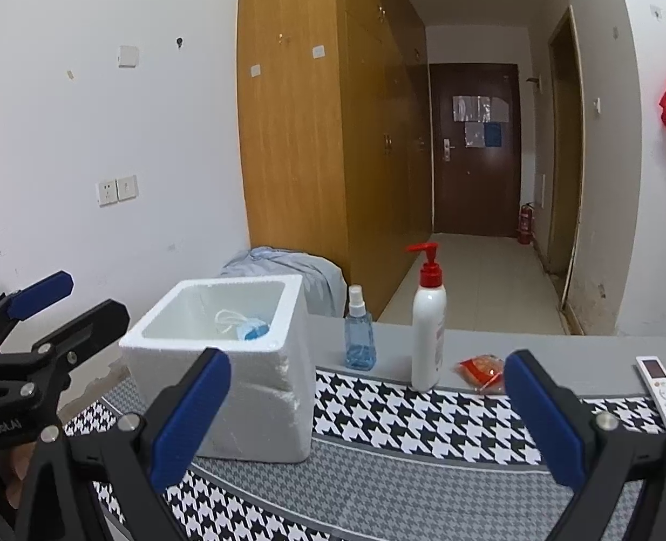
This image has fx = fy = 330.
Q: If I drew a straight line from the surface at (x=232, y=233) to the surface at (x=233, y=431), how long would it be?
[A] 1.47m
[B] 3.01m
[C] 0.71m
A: [A]
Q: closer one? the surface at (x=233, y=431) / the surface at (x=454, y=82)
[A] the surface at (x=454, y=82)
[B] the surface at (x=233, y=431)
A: [B]
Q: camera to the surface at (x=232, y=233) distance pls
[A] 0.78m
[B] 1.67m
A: [B]
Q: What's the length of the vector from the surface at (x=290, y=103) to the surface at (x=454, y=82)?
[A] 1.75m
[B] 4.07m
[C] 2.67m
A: [C]
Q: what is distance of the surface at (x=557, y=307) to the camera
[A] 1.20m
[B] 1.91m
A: [B]
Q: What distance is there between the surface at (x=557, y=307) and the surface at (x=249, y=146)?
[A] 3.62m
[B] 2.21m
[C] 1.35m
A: [B]
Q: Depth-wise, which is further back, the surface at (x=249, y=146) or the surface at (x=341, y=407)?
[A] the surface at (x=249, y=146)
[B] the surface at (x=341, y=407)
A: [A]
